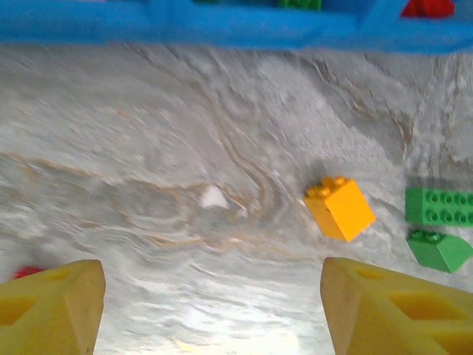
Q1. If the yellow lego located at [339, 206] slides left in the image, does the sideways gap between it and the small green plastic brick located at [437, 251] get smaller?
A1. No

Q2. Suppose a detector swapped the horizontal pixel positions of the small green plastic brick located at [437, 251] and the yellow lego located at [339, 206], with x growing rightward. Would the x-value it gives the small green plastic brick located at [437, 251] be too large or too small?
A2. Too small

